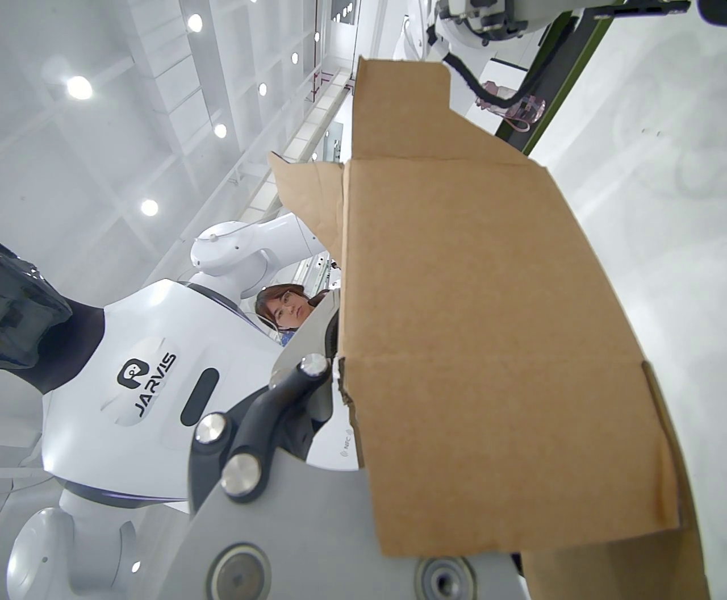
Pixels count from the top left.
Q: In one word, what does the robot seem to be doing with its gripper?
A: Grasping
Q: Using depth, how far is pixel (572, 323) from pixel (167, 260) in inches? Just the number.
A: 209.5
Q: How far would I have to move to get from pixel (380, 273) to the carton at (482, 341) in a straight line in inches? Just the number.
A: 1.2
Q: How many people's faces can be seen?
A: One
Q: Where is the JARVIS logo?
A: It is on the white body of the robot at the left.
